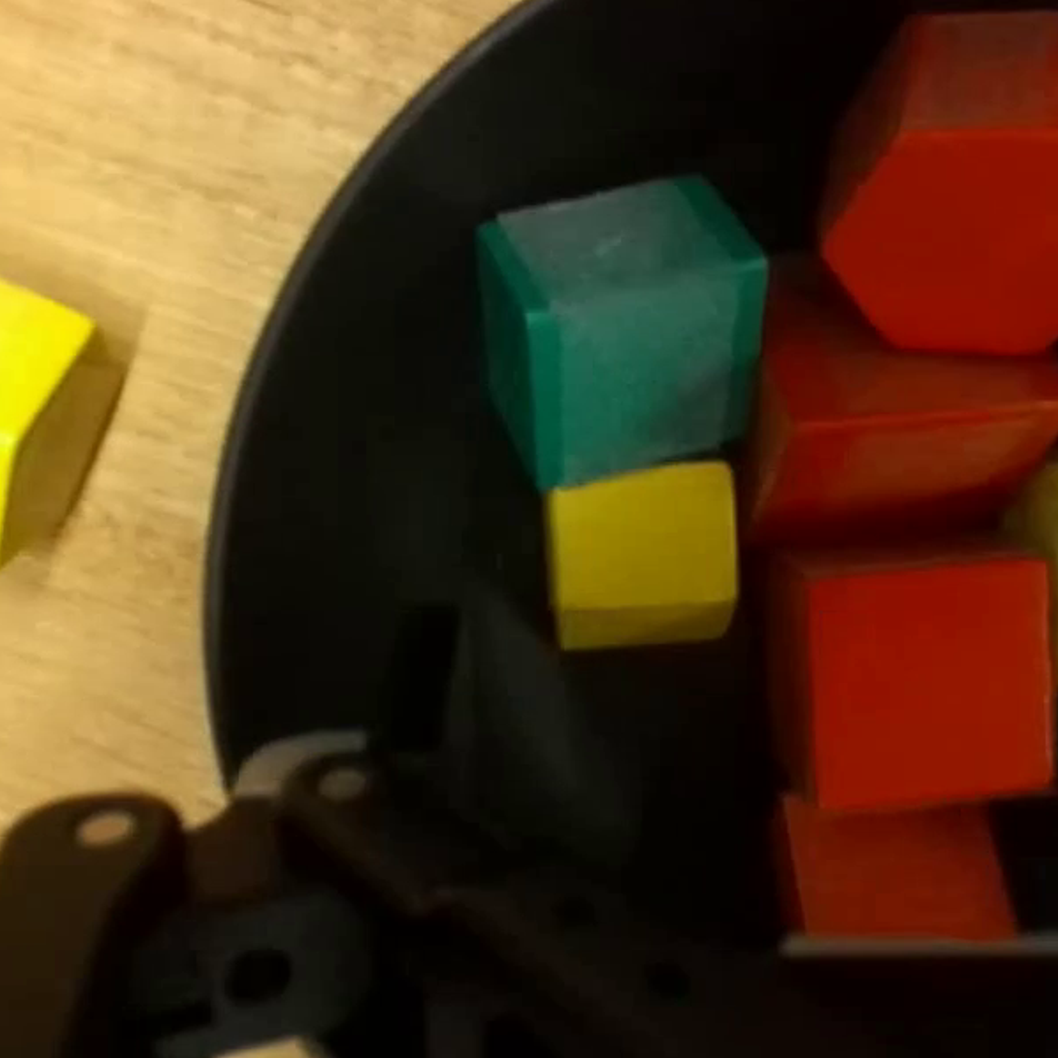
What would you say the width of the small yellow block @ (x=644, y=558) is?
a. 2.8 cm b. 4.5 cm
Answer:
a. 2.8 cm
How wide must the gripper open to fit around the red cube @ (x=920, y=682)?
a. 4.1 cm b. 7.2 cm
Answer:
a. 4.1 cm
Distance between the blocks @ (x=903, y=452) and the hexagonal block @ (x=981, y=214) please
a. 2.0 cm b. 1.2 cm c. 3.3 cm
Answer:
c. 3.3 cm
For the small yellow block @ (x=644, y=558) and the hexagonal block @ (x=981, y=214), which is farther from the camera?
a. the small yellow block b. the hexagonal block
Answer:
a. the small yellow block
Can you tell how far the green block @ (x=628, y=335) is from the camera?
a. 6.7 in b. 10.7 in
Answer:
a. 6.7 in
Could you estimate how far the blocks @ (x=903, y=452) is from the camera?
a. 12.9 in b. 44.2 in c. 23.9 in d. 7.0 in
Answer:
d. 7.0 in
